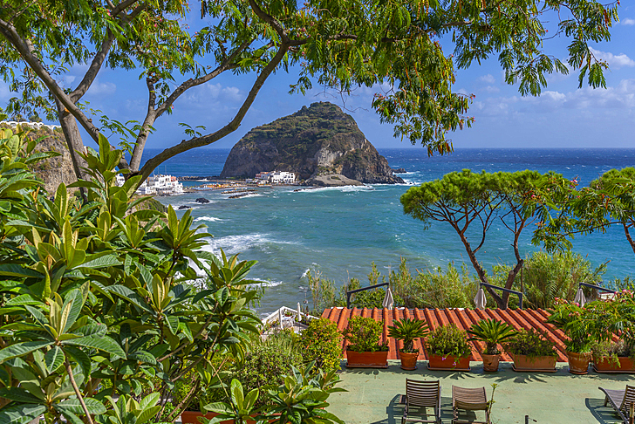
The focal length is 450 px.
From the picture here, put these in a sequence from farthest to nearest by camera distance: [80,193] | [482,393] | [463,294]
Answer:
[463,294] > [482,393] > [80,193]

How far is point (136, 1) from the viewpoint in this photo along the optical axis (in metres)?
6.52

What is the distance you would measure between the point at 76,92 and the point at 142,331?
4.60m

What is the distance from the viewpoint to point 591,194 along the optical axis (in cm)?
473

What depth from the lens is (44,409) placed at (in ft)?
6.07

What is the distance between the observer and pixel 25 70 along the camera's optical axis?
8.27 metres

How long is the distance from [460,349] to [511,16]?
6.42 meters

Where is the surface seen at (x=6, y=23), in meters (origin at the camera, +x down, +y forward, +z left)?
(-2.13, 5.60, 3.50)

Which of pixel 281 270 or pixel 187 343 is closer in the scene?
pixel 187 343

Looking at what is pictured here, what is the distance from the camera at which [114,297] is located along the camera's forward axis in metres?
2.29

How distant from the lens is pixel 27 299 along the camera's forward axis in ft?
5.88

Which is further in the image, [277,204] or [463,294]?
[277,204]

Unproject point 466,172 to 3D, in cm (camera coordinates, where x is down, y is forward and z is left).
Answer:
(-171, 1914, -648)

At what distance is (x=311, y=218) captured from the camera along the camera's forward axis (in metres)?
62.2

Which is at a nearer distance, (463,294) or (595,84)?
(595,84)

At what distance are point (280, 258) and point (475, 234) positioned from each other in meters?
30.7

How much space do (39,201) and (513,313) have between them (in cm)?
1225

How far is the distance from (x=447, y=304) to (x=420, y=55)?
1277 centimetres

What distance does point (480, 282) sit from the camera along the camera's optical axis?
16316 millimetres

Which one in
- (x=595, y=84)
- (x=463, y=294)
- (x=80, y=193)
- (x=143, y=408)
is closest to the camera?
(x=143, y=408)

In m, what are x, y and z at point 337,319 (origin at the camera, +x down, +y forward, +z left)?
(2.83, 11.68, -0.54)

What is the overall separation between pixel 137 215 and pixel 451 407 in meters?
6.63

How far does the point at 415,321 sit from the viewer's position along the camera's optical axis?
32.2ft
